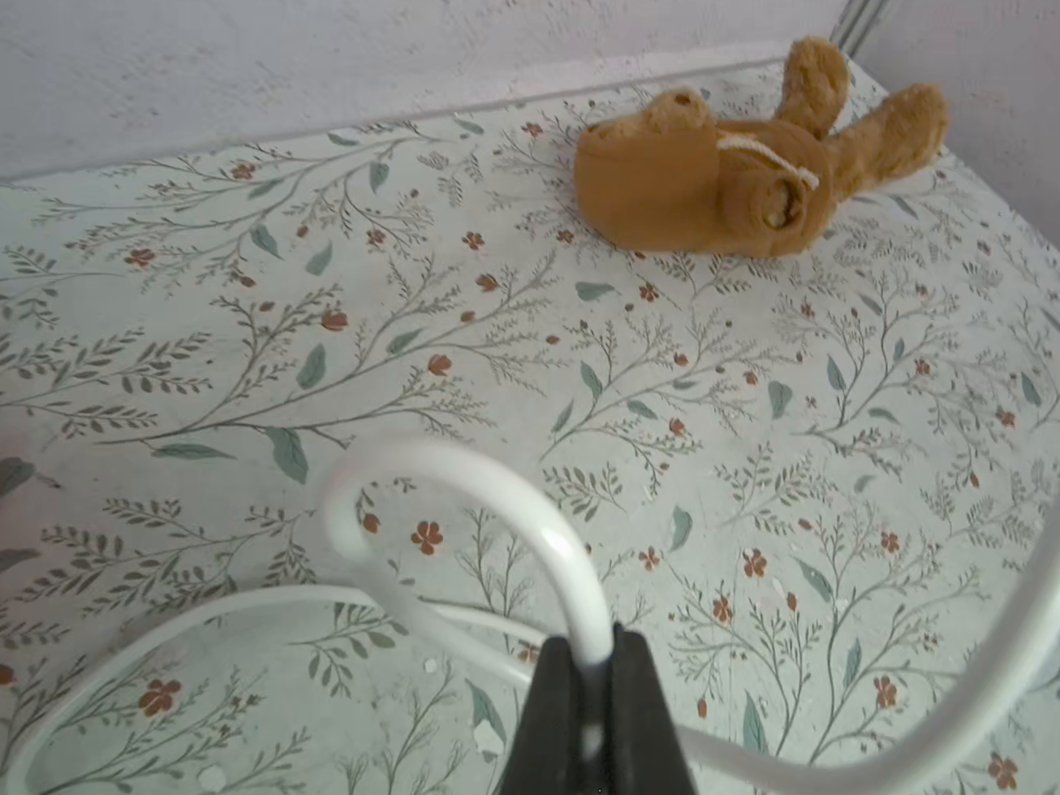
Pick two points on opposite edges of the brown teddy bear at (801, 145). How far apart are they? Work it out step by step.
True span ≈ 30.1 cm
Edges: (592, 224), (940, 93)
Span in pixels = sqrt((940 - 592)^2 + (224 - 93)^2) = 372 px
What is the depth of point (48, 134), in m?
0.353
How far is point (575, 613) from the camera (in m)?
0.078
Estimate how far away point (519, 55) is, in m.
0.513
